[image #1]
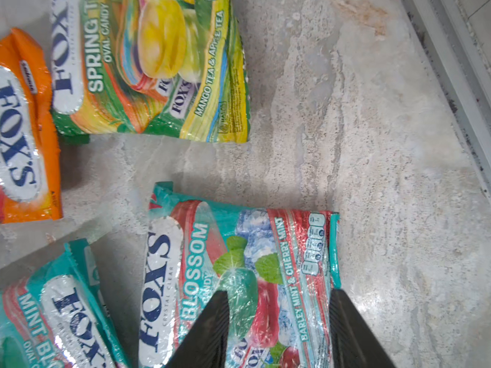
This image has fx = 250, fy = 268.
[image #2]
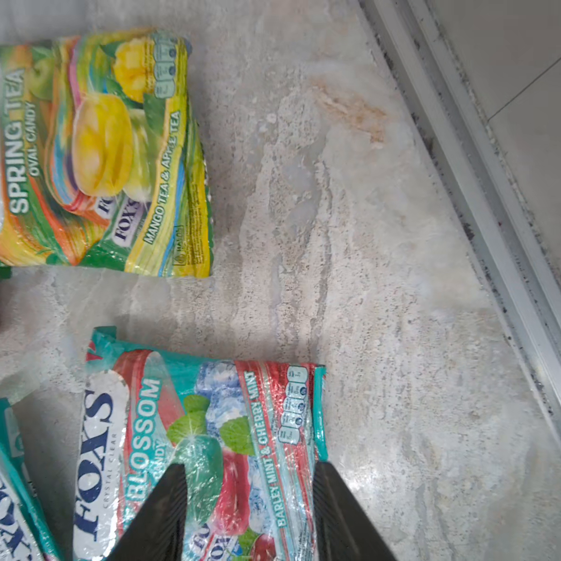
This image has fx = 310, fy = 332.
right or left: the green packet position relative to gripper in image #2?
left
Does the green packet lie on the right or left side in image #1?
left
